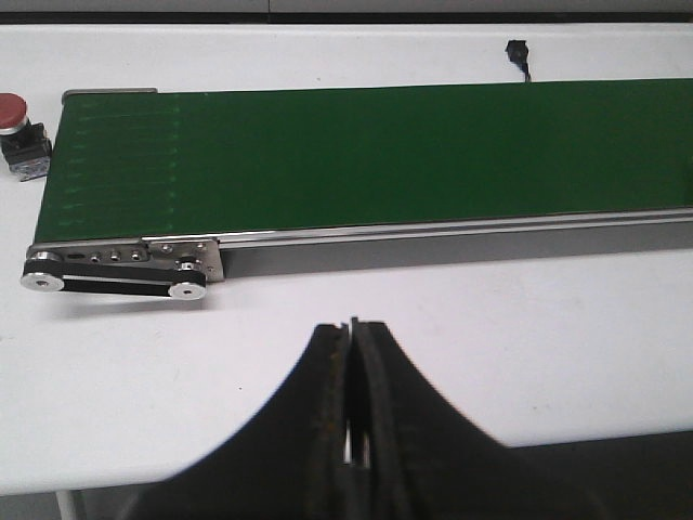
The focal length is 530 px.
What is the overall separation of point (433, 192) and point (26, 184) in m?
0.366

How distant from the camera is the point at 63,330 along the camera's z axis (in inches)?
16.40

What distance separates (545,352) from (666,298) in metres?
0.129

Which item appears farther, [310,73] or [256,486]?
[310,73]

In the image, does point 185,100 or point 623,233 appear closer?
point 185,100

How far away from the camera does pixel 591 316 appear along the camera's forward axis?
0.453 meters

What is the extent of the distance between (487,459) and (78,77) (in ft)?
1.976

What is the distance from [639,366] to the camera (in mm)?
433

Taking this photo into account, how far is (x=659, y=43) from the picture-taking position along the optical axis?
651 mm

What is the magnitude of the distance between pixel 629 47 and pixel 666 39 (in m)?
0.056

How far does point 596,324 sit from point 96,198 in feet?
1.355

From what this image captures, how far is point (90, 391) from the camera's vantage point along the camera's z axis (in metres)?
0.394

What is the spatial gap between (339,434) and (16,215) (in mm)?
488

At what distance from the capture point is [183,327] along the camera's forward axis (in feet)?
1.392

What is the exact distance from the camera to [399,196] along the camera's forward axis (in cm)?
41.9

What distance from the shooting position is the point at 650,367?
43.3 cm

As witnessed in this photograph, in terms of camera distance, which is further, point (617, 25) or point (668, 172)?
point (617, 25)

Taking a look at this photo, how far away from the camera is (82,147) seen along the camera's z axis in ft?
1.397

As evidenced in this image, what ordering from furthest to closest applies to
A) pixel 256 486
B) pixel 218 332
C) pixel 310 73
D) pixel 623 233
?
pixel 310 73, pixel 623 233, pixel 218 332, pixel 256 486

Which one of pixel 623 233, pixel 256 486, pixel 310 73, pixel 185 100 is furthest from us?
pixel 310 73

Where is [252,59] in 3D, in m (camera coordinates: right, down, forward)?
(-0.104, -0.195, 0.589)

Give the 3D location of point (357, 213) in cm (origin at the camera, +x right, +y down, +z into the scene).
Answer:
(0.8, -1.7, 40.8)

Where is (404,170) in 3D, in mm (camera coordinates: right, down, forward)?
(47, -53, 433)
